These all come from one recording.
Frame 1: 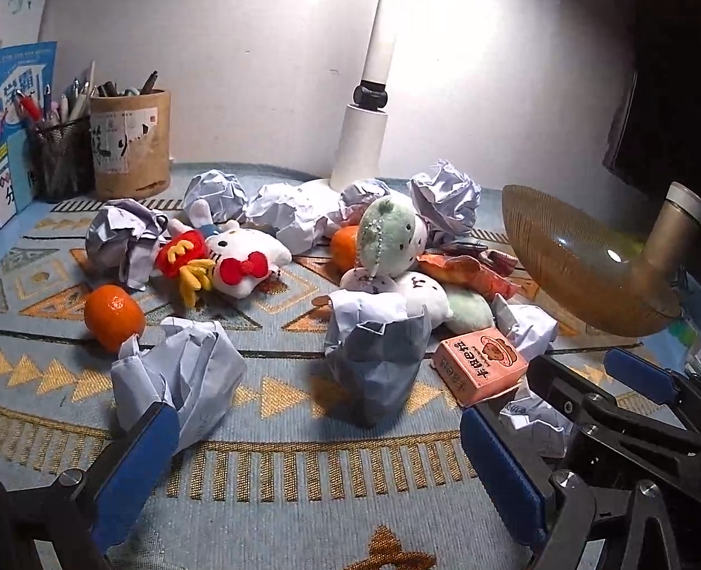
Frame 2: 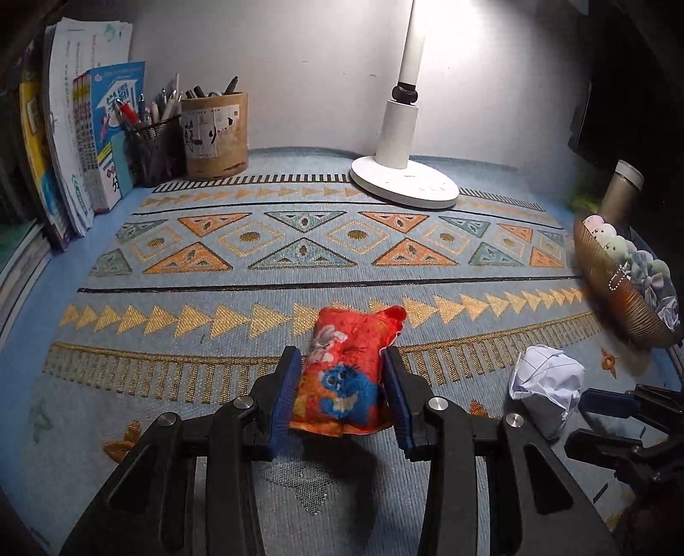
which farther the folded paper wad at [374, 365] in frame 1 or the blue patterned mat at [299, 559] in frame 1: folded paper wad
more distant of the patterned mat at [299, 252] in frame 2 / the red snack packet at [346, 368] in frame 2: patterned mat
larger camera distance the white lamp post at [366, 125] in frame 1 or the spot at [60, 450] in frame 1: white lamp post at [366, 125] in frame 1
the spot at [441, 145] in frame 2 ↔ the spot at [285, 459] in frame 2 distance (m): 0.50
